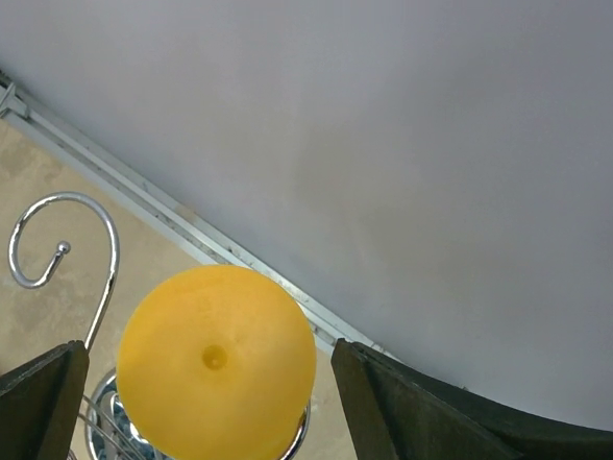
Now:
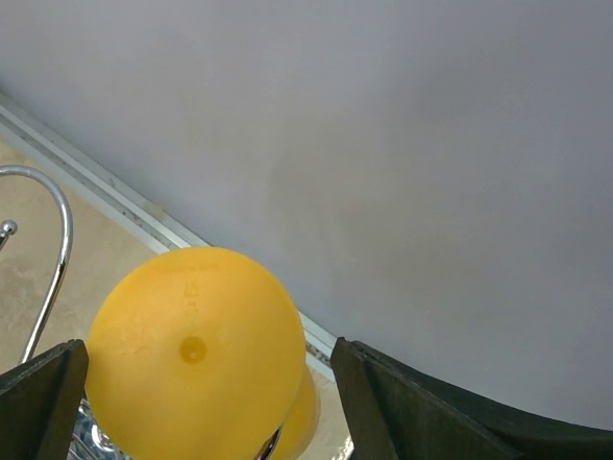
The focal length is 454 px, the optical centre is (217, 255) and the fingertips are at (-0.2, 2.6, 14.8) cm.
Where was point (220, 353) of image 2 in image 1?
[239, 360]
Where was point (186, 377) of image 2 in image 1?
[208, 381]
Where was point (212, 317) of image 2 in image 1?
[232, 328]
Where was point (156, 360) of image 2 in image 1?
[181, 366]
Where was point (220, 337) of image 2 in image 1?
[239, 346]
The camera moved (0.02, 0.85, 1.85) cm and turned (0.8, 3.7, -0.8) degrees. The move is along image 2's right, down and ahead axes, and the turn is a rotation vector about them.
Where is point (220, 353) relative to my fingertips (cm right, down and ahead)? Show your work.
Match in image 1: (239, 360)
Lens distortion: small
With the camera's turn undone = (239, 360) rotated by (-0.8, -3.7, 0.8) degrees = (208, 367)
Parallax in y = 367 - 353 = 14 px
Pixels from centre = 367 - 255 = 112 px
Depth = (focal length * move down - pixels from centre * move ahead) / parallax = (454 * 0.85 - 112 * 1.85) / 14 = (385.9 - 207.2) / 14 = 178.7 / 14 = 12.8 cm
Right of the camera = (x - centre x) * depth / focal length = (220 - 217) * 12.8 / 454 = 0.1 cm
Down from the camera = (y - centre y) * depth / focal length = (353 - 255) * 12.8 / 454 = 2.8 cm
From the fingertips = (right, down, depth) - fingertips = (0.1, 2.8, 12.8) - (-0.2, 2.6, 14.8) = (0.3, 0.2, -2.0) cm
Between the fingers? maybe
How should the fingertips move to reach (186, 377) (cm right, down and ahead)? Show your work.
Match in image 1: (208, 381)
Lens distortion: too large to triangulate
Depth by eye: about 12.9 cm
Right of the camera = (x - centre x) * depth / focal length = (186 - 217) * 12.9 / 454 = -0.9 cm
Down from the camera = (y - centre y) * depth / focal length = (377 - 255) * 12.9 / 454 = 3.5 cm
From the fingertips = (right, down, depth) - fingertips = (-0.9, 3.5, 12.9) - (-0.2, 2.6, 14.8) = (-0.7, 0.9, -1.9) cm
Between the fingers? yes
